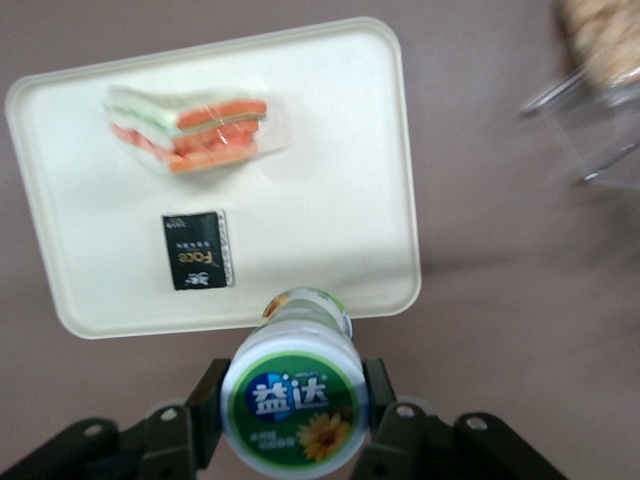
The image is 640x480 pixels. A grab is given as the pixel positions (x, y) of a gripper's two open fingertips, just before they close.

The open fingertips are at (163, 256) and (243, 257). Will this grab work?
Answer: Yes

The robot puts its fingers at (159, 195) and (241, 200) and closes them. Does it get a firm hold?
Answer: No

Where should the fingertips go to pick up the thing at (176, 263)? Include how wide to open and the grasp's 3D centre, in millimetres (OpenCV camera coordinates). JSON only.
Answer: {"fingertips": [[161, 245], [243, 251]], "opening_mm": 86, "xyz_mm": [-122, 8, 386]}

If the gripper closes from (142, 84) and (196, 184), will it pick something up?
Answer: Yes

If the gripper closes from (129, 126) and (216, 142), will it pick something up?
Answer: No

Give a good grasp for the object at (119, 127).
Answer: [[160, 85], [167, 180]]

